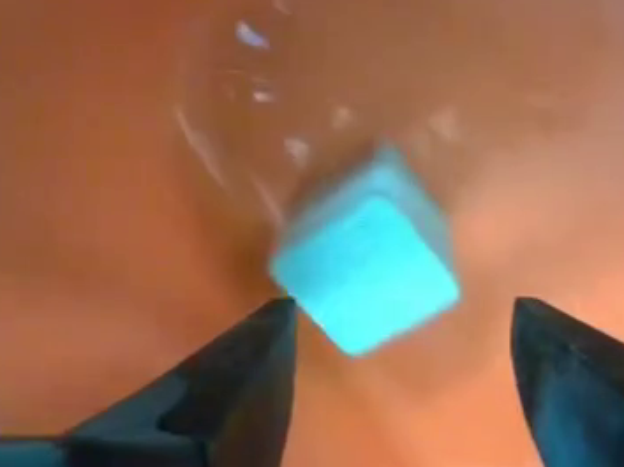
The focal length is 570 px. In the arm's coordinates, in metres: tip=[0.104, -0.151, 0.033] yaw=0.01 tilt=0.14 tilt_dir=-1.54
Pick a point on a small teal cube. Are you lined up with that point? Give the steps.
Small teal cube: at (367, 268)
Where the gripper would land: (405, 283)
Offset right in the image ≈ -0.008 m
Offset up in the image ≈ 0.003 m
Image right, in the arm's axes = (cos(yaw), sin(yaw)) = (cos(0.01), sin(0.01)) = (1.000, 0.010)
Image up, in the arm's axes = (-sin(yaw), cos(yaw)) = (-0.010, 1.000)
Move = offset right · image right + offset up · image up = -0.008 · (1.000, 0.010) + 0.003 · (-0.010, 1.000) = (-0.008, 0.003) m
Goal = tip + move = (0.104, -0.151) + (-0.008, 0.003) = (0.096, -0.148) m
Distance to move = √((-0.008)² + 0.003²) = 0.009 m
Lined up (within 0.02 m)? 0.009 < 0.02, so yes
